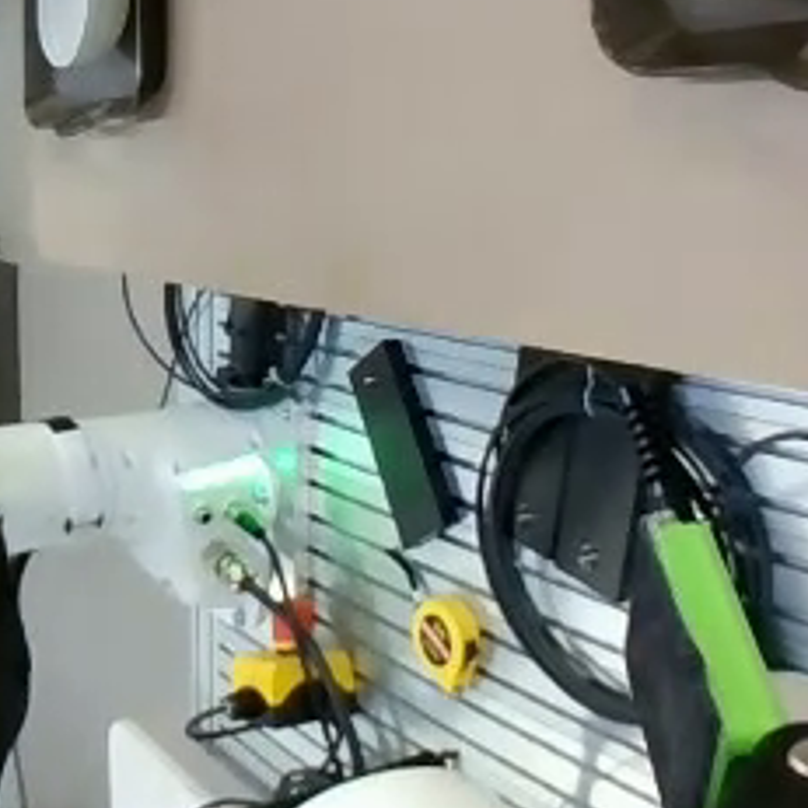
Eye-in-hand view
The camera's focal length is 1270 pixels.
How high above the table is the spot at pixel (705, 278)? Its height is 0.0cm.
